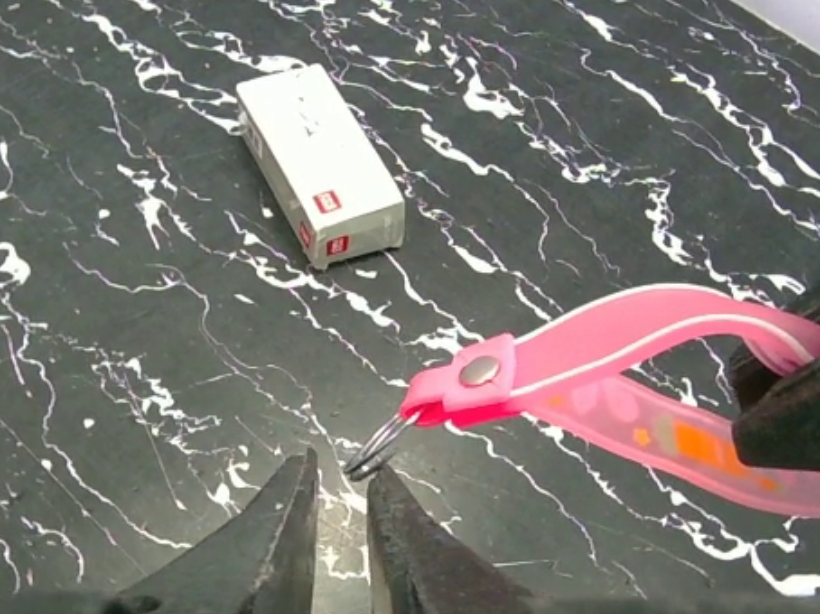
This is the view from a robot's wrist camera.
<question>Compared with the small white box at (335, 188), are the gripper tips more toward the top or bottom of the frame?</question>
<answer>Bottom.</answer>
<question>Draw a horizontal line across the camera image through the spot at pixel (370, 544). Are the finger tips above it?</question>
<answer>Yep.</answer>
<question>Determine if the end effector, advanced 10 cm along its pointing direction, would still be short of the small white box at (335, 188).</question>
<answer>Yep.</answer>
